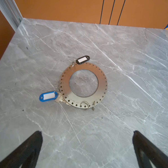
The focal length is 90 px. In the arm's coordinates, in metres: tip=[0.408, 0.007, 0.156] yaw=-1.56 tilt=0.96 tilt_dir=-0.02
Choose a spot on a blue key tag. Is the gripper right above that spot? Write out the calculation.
Blue key tag: at (48, 96)
Spot straight below the gripper: (83, 136)
Offset right in the image: about -0.097 m
Offset up in the image: about 0.091 m
Image right, in the arm's axes = (cos(yaw), sin(yaw)) = (cos(-1.56), sin(-1.56)) = (0.011, -1.000)
Image up, in the arm's axes = (-sin(yaw), cos(yaw)) = (1.000, 0.011)
Move = offset right * image right + offset up * image up = -0.097 * (0.011, -1.000) + 0.091 * (1.000, 0.011) = (0.090, 0.098) m
Goal = tip + move = (0.408, 0.007) + (0.090, 0.098) = (0.498, 0.105) m
Distance to move = sqrt(0.090^2 + 0.098^2) = 0.133 m
Lined up (within 0.02 m)? 0.133 >= 0.02, so no
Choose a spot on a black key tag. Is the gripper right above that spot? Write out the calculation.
Black key tag: at (83, 59)
Spot straight below the gripper: (83, 136)
Offset right in the image: about -0.005 m
Offset up in the image: about 0.212 m
Image right, in the arm's axes = (cos(yaw), sin(yaw)) = (cos(-1.56), sin(-1.56)) = (0.011, -1.000)
Image up, in the arm's axes = (-sin(yaw), cos(yaw)) = (1.000, 0.011)
Move = offset right * image right + offset up * image up = -0.005 * (0.011, -1.000) + 0.212 * (1.000, 0.011) = (0.212, 0.007) m
Goal = tip + move = (0.408, 0.007) + (0.212, 0.007) = (0.620, 0.014) m
Distance to move = sqrt(0.212^2 + 0.007^2) = 0.212 m
Lined up (within 0.02 m)? 0.212 >= 0.02, so no
